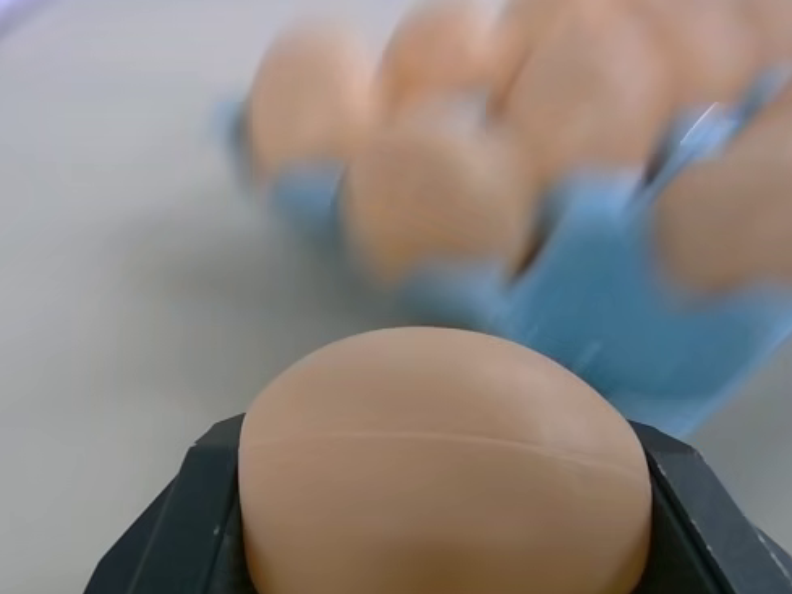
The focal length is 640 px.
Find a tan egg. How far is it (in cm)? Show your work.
Pixel: (449, 496)
Edge pixels: (242, 499), (650, 499)
Size in the image = 650 - 242 = 408 px
True size ≈ 4.5 cm
Depth = focal length * true size / size in the image = 640 * 4.5 / 408 = 7.1 cm
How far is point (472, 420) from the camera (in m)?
0.07
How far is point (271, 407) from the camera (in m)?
0.08
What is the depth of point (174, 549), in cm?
6.4
